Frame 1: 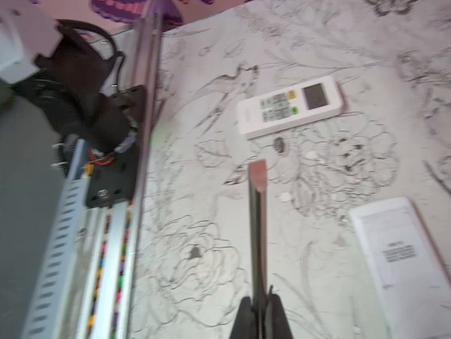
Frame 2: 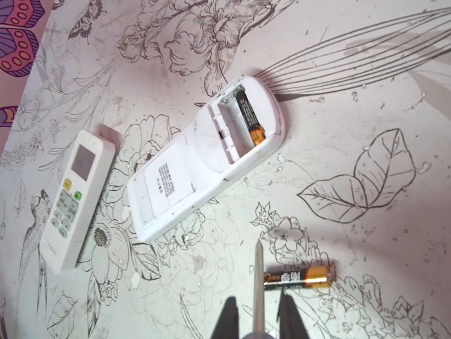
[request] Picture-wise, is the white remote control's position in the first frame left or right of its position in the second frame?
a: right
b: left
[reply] a
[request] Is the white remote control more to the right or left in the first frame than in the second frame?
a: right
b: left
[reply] a
